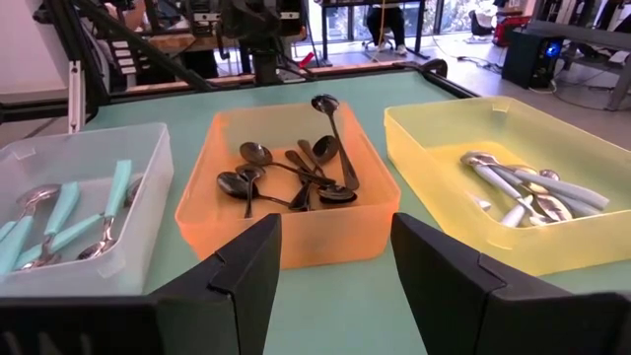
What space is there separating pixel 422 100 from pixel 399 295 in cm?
52.7

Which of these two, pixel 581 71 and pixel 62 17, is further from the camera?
pixel 581 71

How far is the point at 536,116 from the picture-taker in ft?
1.447

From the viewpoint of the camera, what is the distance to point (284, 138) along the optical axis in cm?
48.9

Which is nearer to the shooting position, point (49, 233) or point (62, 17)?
point (49, 233)

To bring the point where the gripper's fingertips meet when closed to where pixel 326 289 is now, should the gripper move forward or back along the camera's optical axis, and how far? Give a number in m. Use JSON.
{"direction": "forward", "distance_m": 0.173}

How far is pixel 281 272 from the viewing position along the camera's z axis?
0.299 m

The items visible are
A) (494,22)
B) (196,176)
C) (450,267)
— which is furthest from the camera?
(494,22)

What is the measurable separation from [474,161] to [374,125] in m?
0.204

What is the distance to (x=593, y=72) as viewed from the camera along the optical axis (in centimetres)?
355.4

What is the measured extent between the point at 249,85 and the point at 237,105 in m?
0.149

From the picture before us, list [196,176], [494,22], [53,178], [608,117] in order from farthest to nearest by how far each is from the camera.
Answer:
[494,22], [608,117], [53,178], [196,176]

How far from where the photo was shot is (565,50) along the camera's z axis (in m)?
3.569

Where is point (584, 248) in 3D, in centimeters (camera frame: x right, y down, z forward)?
(23.7, 6.2, 27.8)

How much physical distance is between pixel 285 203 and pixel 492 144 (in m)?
0.347

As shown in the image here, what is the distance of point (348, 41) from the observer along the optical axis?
15.217 ft

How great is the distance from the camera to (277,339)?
9.67 inches

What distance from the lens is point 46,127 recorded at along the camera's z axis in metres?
0.740

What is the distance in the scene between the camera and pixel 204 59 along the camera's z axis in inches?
73.63

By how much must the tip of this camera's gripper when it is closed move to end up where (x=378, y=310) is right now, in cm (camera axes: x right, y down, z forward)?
(4.2, 9.0, 15.5)

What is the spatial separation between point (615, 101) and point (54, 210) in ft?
14.532

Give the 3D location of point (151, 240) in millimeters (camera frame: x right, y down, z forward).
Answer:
(-168, 63, 327)

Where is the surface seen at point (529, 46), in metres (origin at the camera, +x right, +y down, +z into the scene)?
(2.338, -1.433, 3.441)

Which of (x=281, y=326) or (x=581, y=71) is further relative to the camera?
(x=581, y=71)

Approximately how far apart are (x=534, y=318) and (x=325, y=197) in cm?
31.4

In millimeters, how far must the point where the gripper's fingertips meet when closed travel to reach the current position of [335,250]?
189

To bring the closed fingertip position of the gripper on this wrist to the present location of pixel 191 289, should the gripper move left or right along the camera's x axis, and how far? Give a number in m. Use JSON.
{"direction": "left", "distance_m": 0.033}
